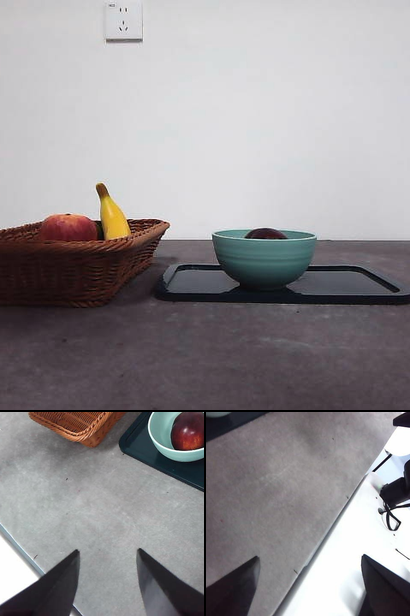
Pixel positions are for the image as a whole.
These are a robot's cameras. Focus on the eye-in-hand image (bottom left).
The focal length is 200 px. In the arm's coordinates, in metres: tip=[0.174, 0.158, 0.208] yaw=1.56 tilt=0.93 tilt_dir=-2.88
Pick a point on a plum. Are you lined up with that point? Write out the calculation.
Plum: at (190, 429)
Where the gripper would land if lowered straight down: (153, 592)
Offset right in the image: about 0.086 m
Offset up in the image: about 0.211 m
Image right, in the arm's axes = (cos(yaw), sin(yaw)) = (cos(1.56), sin(1.56)) = (0.011, 1.000)
Image up, in the arm's axes = (-sin(yaw), cos(yaw)) = (-1.000, 0.011)
Move = offset right * image right + offset up * image up = 0.086 * (0.011, 1.000) + 0.211 * (-1.000, 0.011) = (-0.210, 0.088) m
New position = tip + move = (0.174, 0.158) + (-0.210, 0.088) = (-0.036, 0.246) m
Distance to move = sqrt((-0.210)^2 + 0.088^2) = 0.228 m
Lined up (within 0.02 m)? 0.228 >= 0.02, so no
